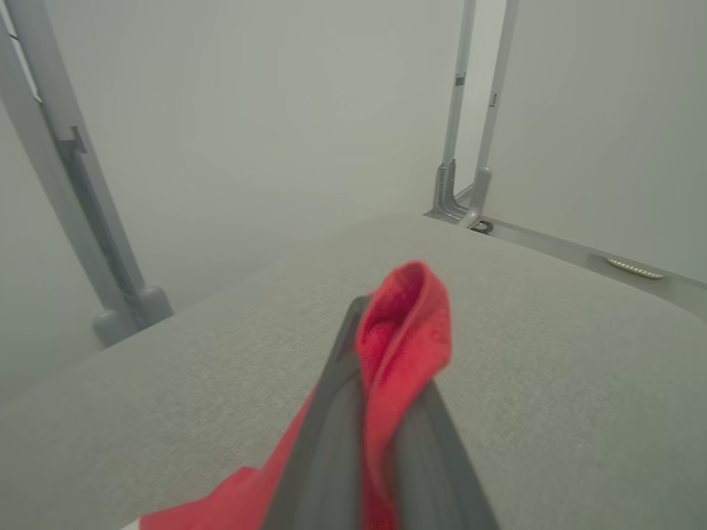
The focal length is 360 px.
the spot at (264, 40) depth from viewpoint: 626 mm
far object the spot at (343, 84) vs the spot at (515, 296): The spot at (343, 84)
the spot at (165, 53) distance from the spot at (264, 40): 170 mm
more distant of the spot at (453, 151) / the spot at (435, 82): The spot at (453, 151)
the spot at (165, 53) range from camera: 530 mm
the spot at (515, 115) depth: 1007 mm
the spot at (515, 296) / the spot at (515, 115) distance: 812 mm
